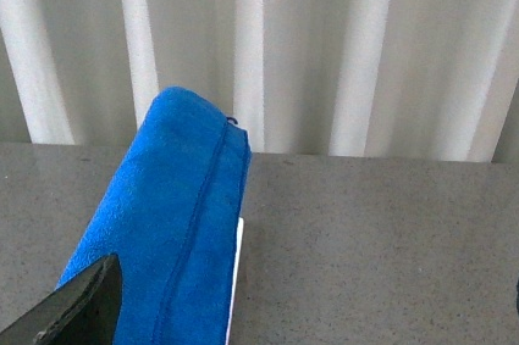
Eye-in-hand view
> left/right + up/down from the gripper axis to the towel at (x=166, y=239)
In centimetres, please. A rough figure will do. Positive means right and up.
(-8, -13)
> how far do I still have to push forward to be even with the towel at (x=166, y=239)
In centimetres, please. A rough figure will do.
18
